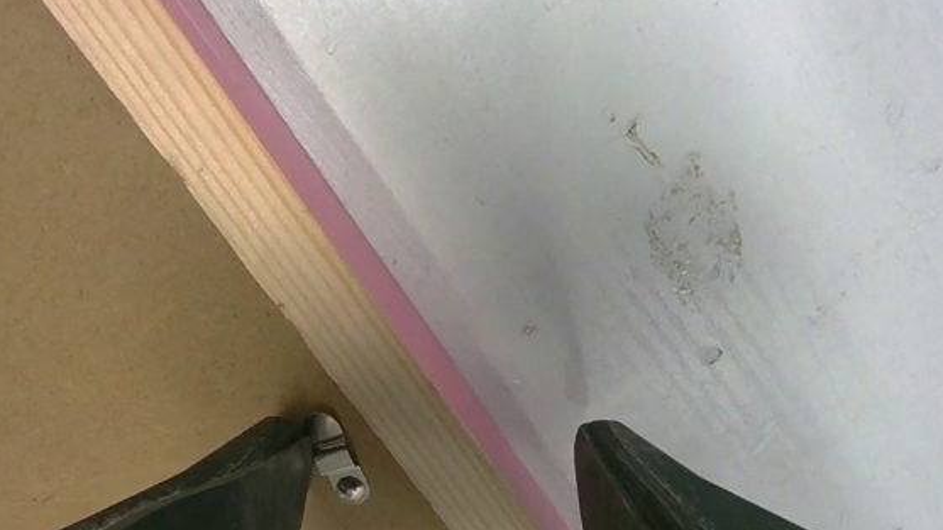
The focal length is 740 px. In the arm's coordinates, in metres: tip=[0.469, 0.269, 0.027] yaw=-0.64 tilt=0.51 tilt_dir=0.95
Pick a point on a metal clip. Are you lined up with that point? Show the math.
Metal clip: at (336, 466)
Where the gripper would land: (438, 432)
Gap right in the image ~ -0.021 m
Gap up in the image ~ -0.010 m
Image right, in the arm's axes = (cos(yaw), sin(yaw)) = (cos(-0.64), sin(-0.64)) = (0.802, -0.597)
Image up, in the arm's axes = (-sin(yaw), cos(yaw)) = (0.597, 0.802)
Move = gap right * image right + gap up * image up = -0.021 * (0.802, -0.597) + (-0.010) * (0.597, 0.802) = (-0.023, 0.005) m
New position = tip + move = (0.469, 0.269) + (-0.023, 0.005) = (0.446, 0.274) m
Length of the move = sqrt((-0.023)**2 + 0.005**2) = 0.024 m
Lined up (within 0.02 m)? 0.024 >= 0.02, so no
